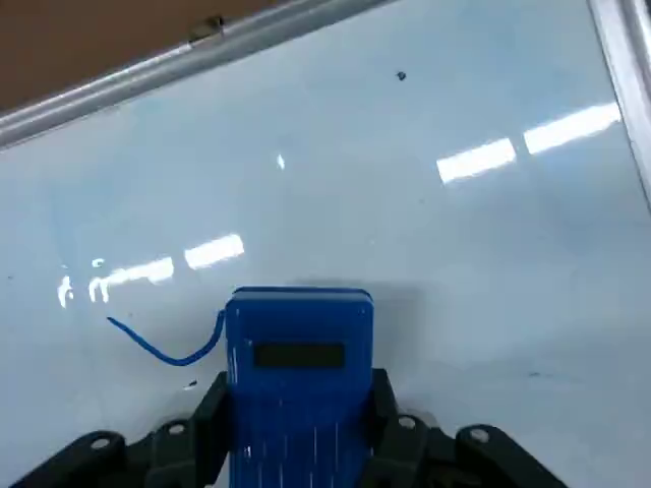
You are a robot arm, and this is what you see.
The depth at the spot at pixel (611,361) is 158 millimetres.
Of the spot at pixel (292,415) and the spot at pixel (392,149), the camera is closer to the spot at pixel (292,415).
Measured from the camera, the spot at pixel (160,235) is 192 millimetres away.
Taking depth into account, the spot at pixel (292,415) and the spot at pixel (549,211) are 128 millimetres apart.
From where the picture was taken, the spot at pixel (249,330) is about 130 millimetres away.
The spot at pixel (291,171) is at a depth of 180 millimetres.
